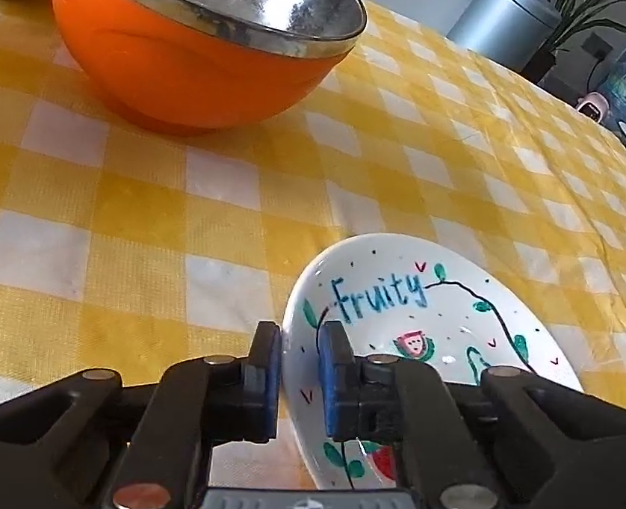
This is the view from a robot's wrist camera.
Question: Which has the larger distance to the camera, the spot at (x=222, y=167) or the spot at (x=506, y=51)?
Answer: The spot at (x=506, y=51), it's more distant.

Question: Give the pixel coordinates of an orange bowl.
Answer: (x=191, y=32)

